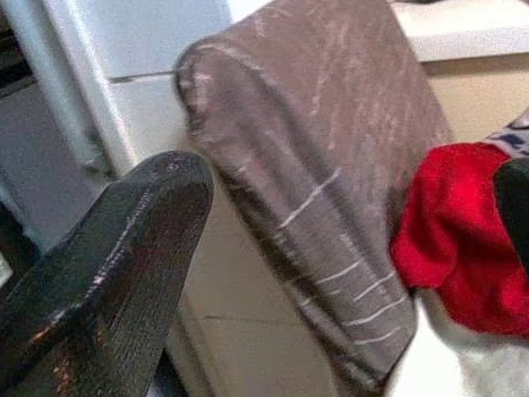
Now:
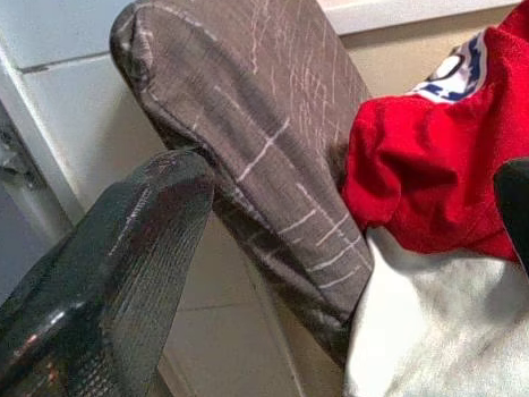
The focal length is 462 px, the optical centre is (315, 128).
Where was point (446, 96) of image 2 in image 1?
[527, 152]
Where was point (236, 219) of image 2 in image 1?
[277, 261]
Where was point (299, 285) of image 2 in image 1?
[334, 336]
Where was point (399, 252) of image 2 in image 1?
[447, 322]
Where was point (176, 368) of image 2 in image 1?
[223, 371]
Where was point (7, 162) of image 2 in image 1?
[91, 161]
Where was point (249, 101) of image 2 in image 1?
[300, 148]
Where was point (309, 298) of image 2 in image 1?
[343, 352]
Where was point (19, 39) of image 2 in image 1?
[109, 52]
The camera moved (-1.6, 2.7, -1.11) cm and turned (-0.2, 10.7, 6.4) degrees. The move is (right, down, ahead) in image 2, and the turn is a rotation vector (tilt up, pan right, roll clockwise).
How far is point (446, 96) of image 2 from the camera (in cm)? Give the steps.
In image 1: (527, 152)
Lens distortion: small
Without the rotation = (527, 152) rotated by (0.2, -10.7, -6.4) degrees = (431, 131)
Shift in y = 131 - 96 = 35 px
Pixels from centre = 131 - 128 = 3 px
Depth = (focal length · move down - pixels from centre · move ahead) / shift = (462 · 2.7 - 3 · (-1.11)) / 35 = (1247.4 - (-3.33)) / 35 = 1250.73 / 35 = 35.7 cm
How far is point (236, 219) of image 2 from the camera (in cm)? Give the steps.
In image 1: (277, 261)
Lens distortion: small
Without the rotation = (277, 261) rotated by (0.2, -10.7, -6.4) degrees = (204, 272)
Shift in y = 272 - 219 = 53 px
Pixels from centre = 272 - 128 = 144 px
Depth = (focal length · move down - pixels from centre · move ahead) / shift = (462 · 2.7 - 144 · (-1.11)) / 53 = (1247.4 - (-159.84)) / 53 = 1407.24 / 53 = 26.6 cm
